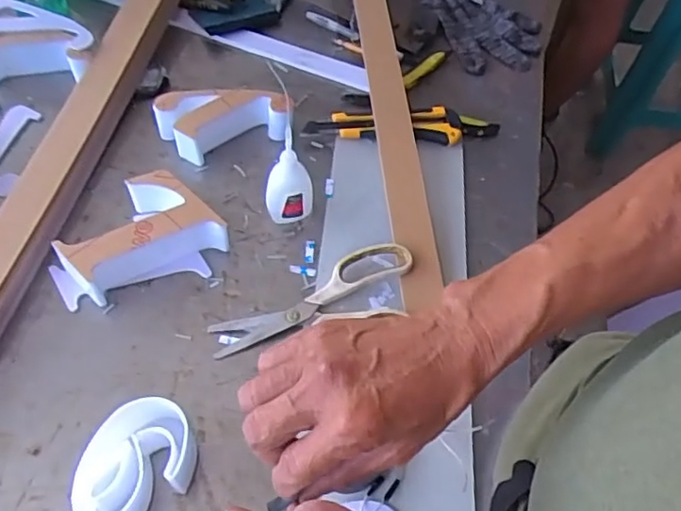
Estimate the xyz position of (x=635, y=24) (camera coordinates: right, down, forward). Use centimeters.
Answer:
(82.7, -64.7, 172.3)

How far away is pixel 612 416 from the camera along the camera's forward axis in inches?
11.72

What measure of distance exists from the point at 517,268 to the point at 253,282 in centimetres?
27.7

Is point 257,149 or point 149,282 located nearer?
point 149,282

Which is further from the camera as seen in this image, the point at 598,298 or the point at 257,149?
the point at 257,149

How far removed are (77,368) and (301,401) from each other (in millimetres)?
276

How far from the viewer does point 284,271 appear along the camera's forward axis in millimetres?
565

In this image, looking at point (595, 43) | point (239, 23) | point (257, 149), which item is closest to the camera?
point (257, 149)

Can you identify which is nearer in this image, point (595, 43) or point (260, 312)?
point (260, 312)

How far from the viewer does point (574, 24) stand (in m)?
1.312

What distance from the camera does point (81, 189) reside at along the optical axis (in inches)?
23.50

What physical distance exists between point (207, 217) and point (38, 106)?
27.4 centimetres

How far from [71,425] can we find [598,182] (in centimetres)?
153.3

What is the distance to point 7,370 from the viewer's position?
1.631 ft

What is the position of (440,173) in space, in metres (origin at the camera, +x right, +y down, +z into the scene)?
(0.105, -0.085, 0.643)

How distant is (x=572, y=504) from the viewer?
0.939 feet

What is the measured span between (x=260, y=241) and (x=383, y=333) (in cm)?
27.8

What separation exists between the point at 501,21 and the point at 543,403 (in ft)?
1.855

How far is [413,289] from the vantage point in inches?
21.69

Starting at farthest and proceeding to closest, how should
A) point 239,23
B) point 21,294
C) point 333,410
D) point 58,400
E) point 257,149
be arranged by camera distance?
point 239,23 > point 257,149 > point 21,294 > point 58,400 > point 333,410

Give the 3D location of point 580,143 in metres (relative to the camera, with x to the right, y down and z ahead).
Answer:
(0.677, -0.315, 1.731)

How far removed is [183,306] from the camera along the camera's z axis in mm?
541

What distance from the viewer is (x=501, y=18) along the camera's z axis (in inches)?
31.50
